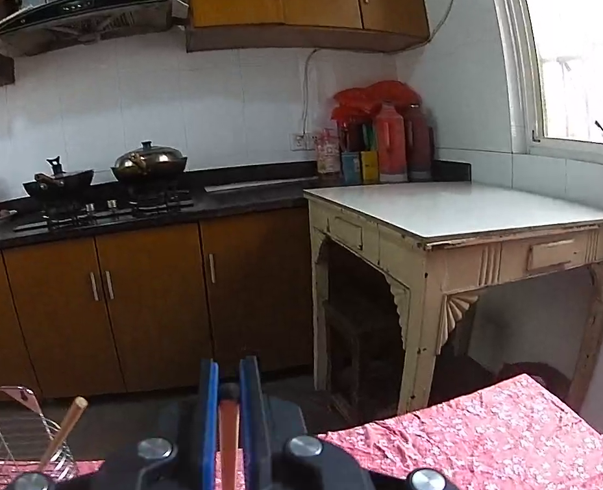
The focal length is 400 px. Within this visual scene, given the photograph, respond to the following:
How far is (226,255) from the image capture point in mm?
1361

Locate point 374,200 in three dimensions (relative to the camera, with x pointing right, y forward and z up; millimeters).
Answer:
(203, 1082, 123)

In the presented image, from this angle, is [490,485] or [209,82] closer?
[490,485]

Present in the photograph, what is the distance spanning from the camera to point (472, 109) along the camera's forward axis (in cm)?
150.2

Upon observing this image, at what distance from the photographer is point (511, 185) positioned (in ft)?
4.478

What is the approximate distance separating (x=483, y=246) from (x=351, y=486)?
0.735 metres

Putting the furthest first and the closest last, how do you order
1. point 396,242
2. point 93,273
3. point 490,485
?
point 93,273
point 396,242
point 490,485

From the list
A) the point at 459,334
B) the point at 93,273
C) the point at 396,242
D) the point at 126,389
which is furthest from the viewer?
the point at 459,334

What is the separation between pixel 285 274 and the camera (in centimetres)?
144.8

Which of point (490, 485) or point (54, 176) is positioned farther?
point (54, 176)

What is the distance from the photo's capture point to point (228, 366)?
1.474m

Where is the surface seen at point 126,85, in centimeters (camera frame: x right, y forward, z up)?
(-76.4, 159.7, 74.9)

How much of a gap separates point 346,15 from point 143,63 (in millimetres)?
930

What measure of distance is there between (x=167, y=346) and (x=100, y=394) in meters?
0.356

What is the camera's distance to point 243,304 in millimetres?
1427

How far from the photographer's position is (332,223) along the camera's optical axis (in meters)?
1.162

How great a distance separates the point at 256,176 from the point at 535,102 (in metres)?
1.288

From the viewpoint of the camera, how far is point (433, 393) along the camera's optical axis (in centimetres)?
134.9

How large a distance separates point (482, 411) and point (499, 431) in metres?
0.047

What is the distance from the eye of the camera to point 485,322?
5.197ft

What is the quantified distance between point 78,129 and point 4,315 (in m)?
0.905

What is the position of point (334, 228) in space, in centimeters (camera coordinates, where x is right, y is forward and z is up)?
(9.5, 113.4, 4.6)

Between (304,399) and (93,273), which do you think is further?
(304,399)
